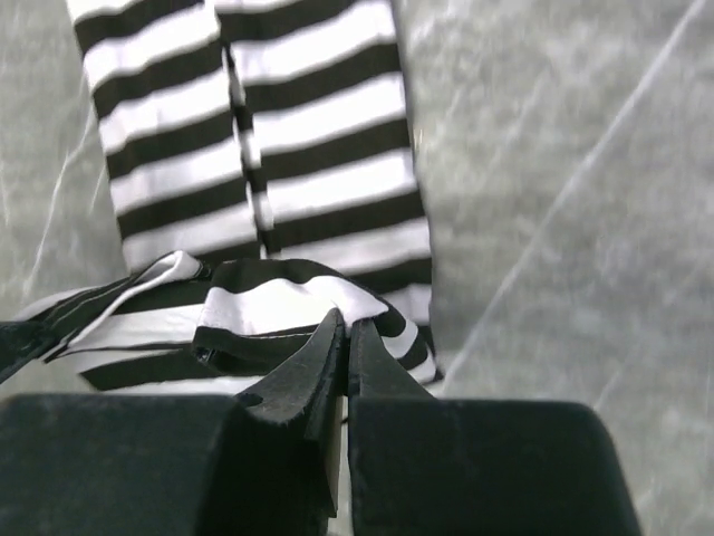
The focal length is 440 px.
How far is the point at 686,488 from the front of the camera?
0.23 metres

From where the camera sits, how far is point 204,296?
7.63 inches

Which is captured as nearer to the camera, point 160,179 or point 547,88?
point 547,88

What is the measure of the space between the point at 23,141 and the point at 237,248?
17.4 cm

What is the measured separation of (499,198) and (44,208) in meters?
0.30

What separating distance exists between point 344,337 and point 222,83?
0.672 ft

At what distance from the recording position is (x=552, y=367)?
0.794 feet

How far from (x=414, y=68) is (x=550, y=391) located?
193 millimetres

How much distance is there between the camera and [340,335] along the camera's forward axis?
118 mm

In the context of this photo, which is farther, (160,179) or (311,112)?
(160,179)

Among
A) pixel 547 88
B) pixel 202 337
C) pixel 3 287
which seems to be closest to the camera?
pixel 202 337

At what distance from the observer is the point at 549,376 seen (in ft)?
0.80

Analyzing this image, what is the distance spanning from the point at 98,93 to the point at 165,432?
1.040 feet

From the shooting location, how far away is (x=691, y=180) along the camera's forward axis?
21.4cm

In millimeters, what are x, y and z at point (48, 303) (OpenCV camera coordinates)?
(-166, 19, 227)

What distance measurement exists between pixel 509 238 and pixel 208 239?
0.18 meters

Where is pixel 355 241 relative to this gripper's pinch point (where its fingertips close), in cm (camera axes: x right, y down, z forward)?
(-0.1, -3.2, 10.7)

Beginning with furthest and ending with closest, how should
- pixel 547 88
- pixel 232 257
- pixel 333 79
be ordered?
pixel 232 257, pixel 333 79, pixel 547 88

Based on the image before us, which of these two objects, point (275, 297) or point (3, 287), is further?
point (3, 287)

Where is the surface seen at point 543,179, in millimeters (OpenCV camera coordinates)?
(93, -45, 229)

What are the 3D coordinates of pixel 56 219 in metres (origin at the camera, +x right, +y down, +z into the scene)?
(-0.215, -0.032, 0.302)

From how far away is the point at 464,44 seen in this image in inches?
8.98

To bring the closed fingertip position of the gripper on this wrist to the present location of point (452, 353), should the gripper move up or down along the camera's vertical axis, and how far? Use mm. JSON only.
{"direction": "down", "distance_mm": 32}

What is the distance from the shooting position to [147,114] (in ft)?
0.89

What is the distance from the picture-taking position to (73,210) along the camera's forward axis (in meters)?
0.30

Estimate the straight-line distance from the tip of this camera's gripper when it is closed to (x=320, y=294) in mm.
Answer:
14

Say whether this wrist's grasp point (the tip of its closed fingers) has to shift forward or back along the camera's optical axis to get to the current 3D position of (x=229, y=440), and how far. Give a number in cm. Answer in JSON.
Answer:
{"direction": "back", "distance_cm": 11.5}
